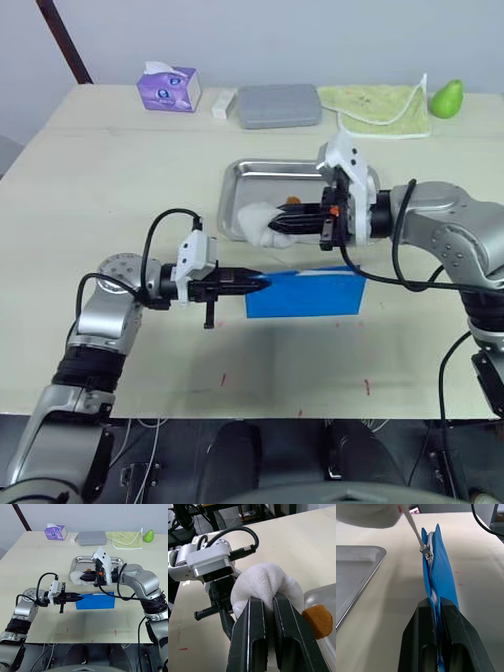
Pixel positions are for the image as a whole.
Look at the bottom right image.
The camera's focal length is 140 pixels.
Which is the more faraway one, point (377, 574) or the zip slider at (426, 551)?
Point (377, 574).

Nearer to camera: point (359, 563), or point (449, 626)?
Point (449, 626).

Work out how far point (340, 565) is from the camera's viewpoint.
29.7 cm.

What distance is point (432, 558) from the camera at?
10.5 cm.

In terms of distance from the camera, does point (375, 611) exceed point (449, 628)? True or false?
True.

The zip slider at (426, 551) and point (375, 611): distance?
11.8 cm.

